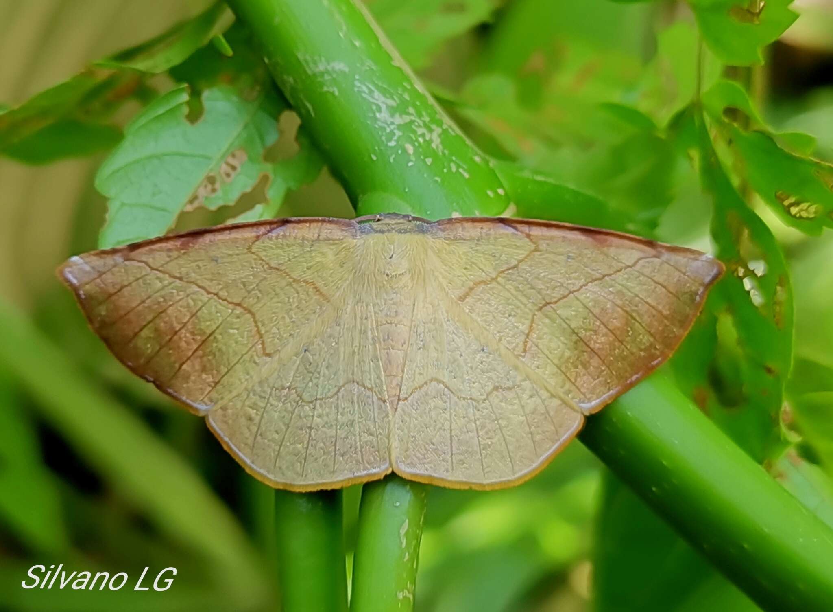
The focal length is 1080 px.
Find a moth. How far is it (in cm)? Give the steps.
Pixel: (394, 339)
Edges: (99, 334), (684, 334)
Apparent size = 684 - 99 = 585 px
Real size ≈ 3.5 cm
Distance from the camera = focal length * real size / apparent size = 1080 * 3.5 / 585 = 6.5 cm
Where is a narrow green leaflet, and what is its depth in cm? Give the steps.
Pixel: (744, 313)
Edges: (699, 113), (764, 459)
Apparent size = sqrt((764 - 699)^2 + (459 - 113)^2) = 352 px
Real size ≈ 2.1 cm
Distance from the camera = focal length * real size / apparent size = 1080 * 2.1 / 352 = 6.4 cm
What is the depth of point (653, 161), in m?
0.077
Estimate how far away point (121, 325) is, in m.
0.066
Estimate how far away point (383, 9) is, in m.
0.088
